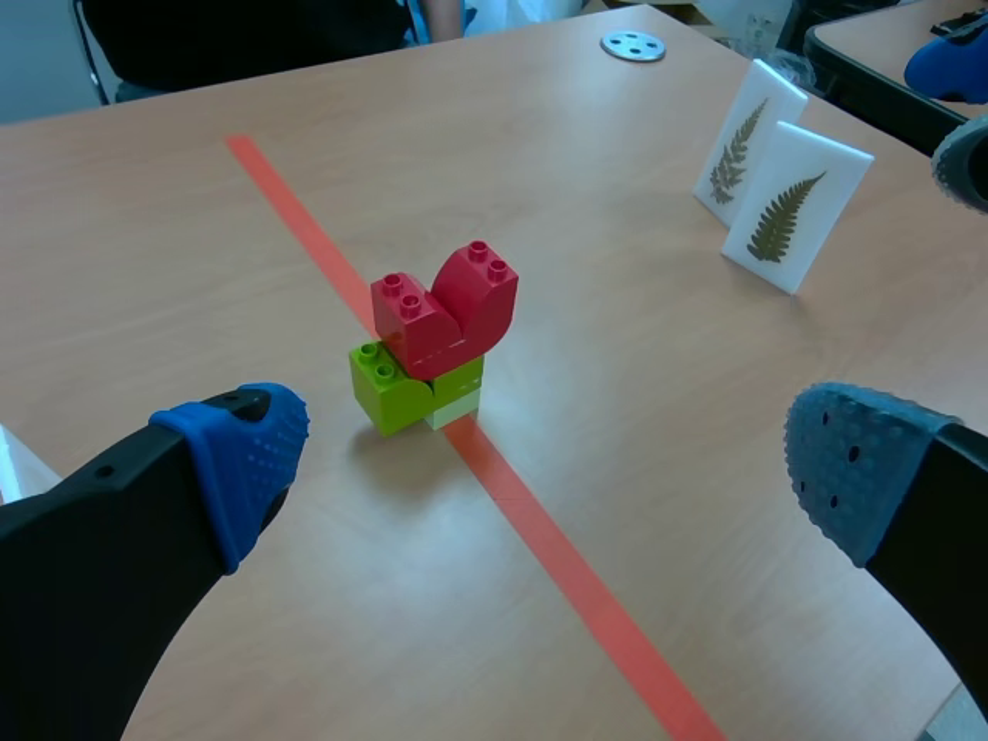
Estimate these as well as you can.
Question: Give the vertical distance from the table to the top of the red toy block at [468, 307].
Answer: 10.4 cm.

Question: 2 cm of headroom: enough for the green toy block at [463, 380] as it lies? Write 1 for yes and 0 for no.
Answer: 0

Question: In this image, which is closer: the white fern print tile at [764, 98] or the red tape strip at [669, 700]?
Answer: The red tape strip.

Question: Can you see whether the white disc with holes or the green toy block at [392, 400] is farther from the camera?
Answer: The white disc with holes.

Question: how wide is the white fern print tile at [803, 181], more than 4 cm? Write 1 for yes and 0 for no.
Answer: 1

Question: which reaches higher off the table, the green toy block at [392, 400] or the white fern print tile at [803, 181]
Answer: The white fern print tile.

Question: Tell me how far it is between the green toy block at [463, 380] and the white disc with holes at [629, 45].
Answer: 51.0 cm.

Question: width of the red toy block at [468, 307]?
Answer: 4.3 cm.

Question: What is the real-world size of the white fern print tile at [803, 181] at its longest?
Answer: 9.8 cm.

